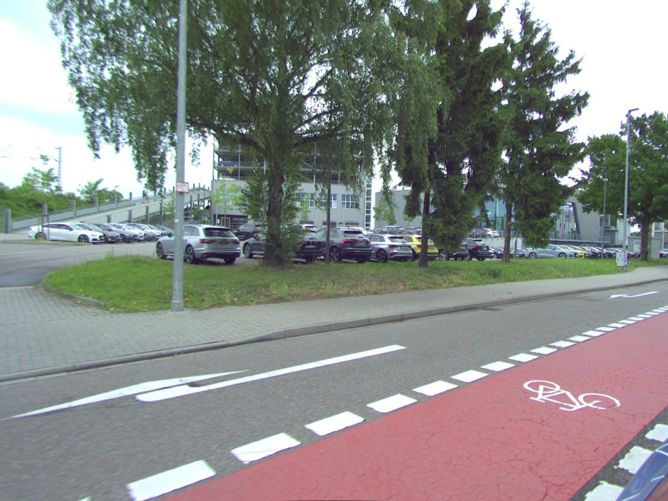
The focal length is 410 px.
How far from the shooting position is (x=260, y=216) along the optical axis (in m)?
13.6

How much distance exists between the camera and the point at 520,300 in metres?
12.3

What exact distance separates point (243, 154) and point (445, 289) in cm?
801

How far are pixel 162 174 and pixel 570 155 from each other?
1822 cm

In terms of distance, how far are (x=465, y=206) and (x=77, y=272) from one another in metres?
12.7

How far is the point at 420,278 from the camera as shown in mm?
14122

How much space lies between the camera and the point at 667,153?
1453 inches

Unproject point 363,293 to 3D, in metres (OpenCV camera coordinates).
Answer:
(0.81, 1.12, 11.34)

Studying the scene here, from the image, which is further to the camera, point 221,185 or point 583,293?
point 221,185

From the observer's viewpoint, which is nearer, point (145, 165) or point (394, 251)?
point (145, 165)

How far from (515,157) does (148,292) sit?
1832cm

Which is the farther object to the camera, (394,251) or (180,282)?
(394,251)

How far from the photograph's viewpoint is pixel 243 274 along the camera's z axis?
39.4 ft

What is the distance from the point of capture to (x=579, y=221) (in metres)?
76.9

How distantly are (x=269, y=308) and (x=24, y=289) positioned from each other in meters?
6.52

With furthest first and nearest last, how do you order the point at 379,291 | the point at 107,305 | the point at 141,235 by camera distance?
the point at 141,235, the point at 379,291, the point at 107,305

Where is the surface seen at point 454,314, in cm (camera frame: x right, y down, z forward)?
(273, 141, 945)

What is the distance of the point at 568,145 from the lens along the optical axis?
1937 cm

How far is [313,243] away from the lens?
57.3 ft

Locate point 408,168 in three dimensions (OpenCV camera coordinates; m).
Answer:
(2.65, -2.80, 14.66)

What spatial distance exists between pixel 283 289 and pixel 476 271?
32.1 feet

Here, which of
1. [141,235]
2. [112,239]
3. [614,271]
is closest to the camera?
[614,271]

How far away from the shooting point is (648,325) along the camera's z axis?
8326 mm
